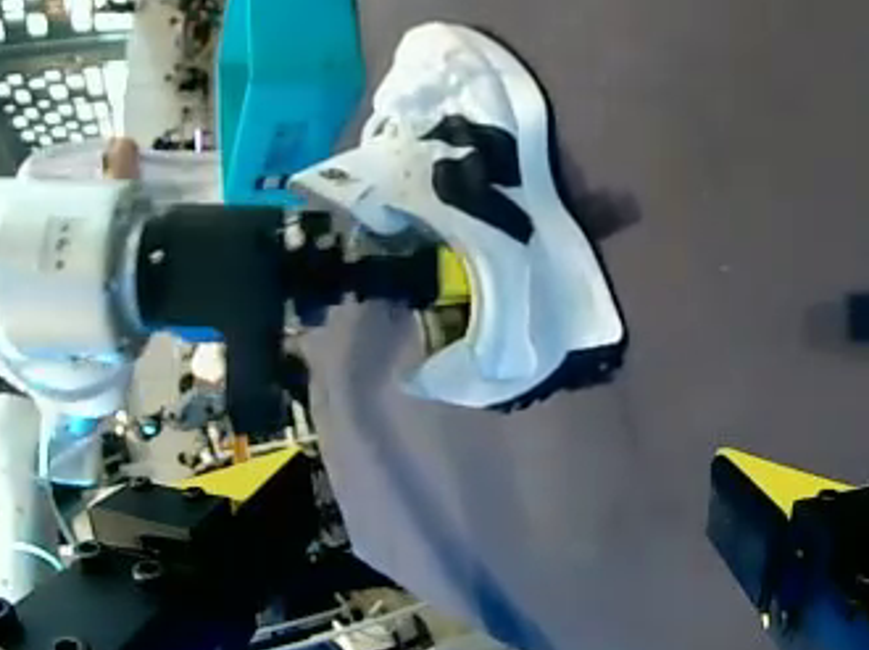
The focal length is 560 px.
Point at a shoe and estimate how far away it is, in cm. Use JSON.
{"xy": [530, 306], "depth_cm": 30.5}
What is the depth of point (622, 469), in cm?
32.9
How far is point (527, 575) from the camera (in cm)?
43.6
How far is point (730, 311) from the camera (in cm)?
25.7
